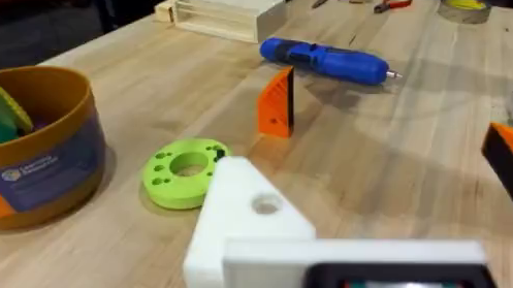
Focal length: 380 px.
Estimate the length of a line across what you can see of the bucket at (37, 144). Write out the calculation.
True size ~ 15.3 cm
Edge pixels: (46, 66), (46, 221)
Size in the image = 221 - 66 = 155 px
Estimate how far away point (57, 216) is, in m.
0.344
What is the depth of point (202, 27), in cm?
70.6
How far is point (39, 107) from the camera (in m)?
0.393
